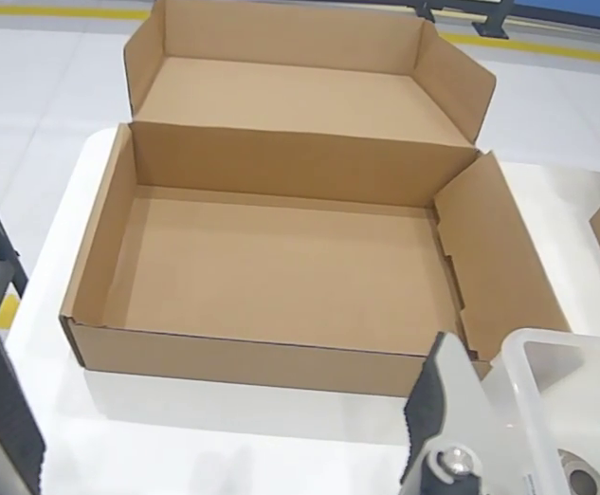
Does the surface at x=85, y=427 or the surface at x=228, y=324 sit farther from the camera? -> surface at x=228, y=324
distance camera the surface at x=343, y=405
Answer in centimetres. Number only. -> 31.8
What's the depth to the surface at x=576, y=61? Answer in centimetres. Number only. -> 229.1
The surface at x=159, y=493 vs the surface at x=430, y=145: is the first one nearer the camera? -> yes
the depth at the surface at x=245, y=173? Answer in centimetres. Number only. -> 42.4
How much is the distance from the surface at x=343, y=405 to the surface at x=245, y=173? Answer in centimetres. Number only. -> 22.0
